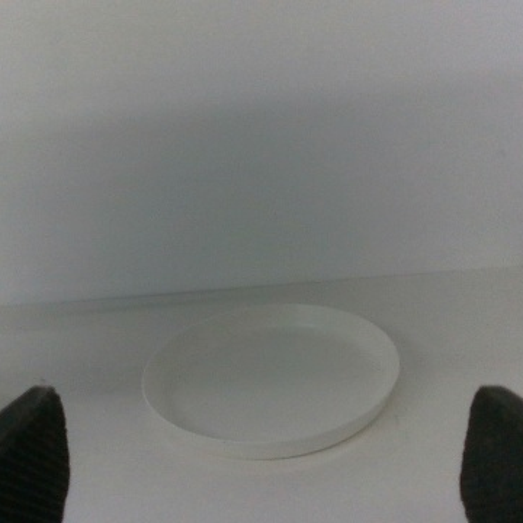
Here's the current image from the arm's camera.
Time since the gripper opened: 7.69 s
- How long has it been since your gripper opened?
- It has been 7.69 s since my gripper opened.
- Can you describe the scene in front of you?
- A shallow, round white dish with a low rim sits on a pale surface in front of a plain, light-coloured wall. The lighting is dim, and the dark tips of my gripper show at the left and right edges of the view. The dish looks empty.
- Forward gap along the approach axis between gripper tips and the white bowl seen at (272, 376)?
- 328 mm
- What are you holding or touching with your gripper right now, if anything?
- Nothing, it's open and empty.
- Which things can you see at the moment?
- I can see a shallow round white dish, a pale surface, a plain wall and my two dark gripper fingers.
